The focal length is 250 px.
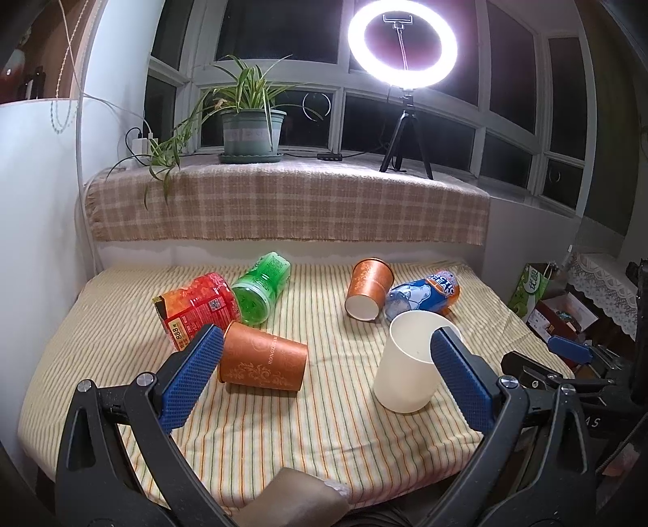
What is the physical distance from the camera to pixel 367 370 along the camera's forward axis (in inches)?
11.05

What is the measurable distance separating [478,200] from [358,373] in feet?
1.569

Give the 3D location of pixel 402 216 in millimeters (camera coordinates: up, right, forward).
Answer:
(81, 159, 488)

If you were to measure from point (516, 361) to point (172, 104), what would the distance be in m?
1.321

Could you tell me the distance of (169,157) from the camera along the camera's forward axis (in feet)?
1.120

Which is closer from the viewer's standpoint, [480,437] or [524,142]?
[480,437]

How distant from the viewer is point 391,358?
20.6 cm

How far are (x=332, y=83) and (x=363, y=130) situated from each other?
287 millimetres

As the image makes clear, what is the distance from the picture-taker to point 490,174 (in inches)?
52.63

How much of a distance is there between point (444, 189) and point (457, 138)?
107.6 centimetres

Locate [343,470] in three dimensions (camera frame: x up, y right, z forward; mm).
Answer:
(-193, 17, 163)

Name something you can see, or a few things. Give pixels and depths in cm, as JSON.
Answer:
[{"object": "orange cup", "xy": [261, 361], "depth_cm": 21.9}]

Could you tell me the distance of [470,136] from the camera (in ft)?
4.013

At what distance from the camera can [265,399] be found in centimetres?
23.1

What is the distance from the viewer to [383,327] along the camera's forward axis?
357mm

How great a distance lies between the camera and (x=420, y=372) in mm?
190

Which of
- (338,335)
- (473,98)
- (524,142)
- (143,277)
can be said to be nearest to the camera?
(338,335)

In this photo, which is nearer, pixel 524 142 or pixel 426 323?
pixel 426 323
